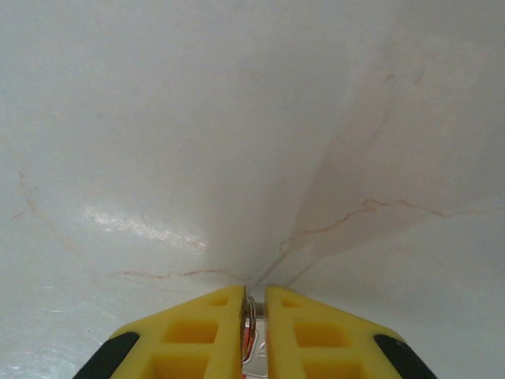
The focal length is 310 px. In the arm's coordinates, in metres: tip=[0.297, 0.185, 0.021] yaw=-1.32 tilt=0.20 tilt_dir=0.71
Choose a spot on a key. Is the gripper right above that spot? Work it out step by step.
Key: pixel (250, 324)
Where the gripper would land: (257, 285)
Error right in the image ~ -0.002 m
Error up in the image ~ -0.016 m
Image right, in the arm's axes = (cos(yaw), sin(yaw)) = (cos(-1.32), sin(-1.32)) = (0.248, -0.969)
Image up, in the arm's axes = (-sin(yaw), cos(yaw)) = (0.969, 0.248)
Move = error right * image right + error up * image up = -0.002 * (0.248, -0.969) + (-0.016) * (0.969, 0.248) = (-0.016, -0.002) m
New position = tip + move = (0.297, 0.185) + (-0.016, -0.002) = (0.281, 0.183) m
Distance to move = sqrt((-0.016)**2 + (-0.002)**2) = 0.016 m
Lined up (within 0.02 m)? 0.016 < 0.02, so yes
